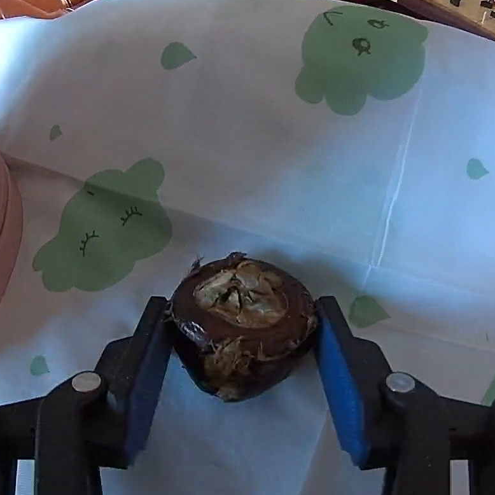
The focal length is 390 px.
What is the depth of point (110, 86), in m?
0.15
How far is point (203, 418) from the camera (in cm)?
10.4
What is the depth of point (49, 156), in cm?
15.7
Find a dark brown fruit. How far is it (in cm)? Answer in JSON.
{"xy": [243, 332], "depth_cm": 9.9}
